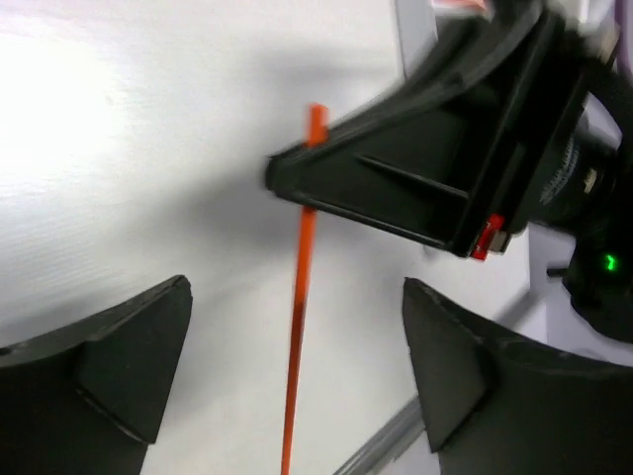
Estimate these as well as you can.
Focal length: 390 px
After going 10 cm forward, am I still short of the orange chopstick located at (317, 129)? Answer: No.
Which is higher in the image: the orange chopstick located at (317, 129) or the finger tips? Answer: The orange chopstick located at (317, 129).
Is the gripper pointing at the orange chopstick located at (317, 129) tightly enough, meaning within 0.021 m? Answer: No.
